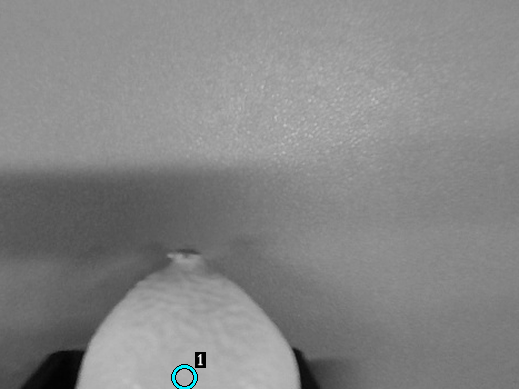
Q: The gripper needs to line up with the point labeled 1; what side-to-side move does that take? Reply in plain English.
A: The side offset from the fingertips to the point labeled 1 works out to 0.2 in right.
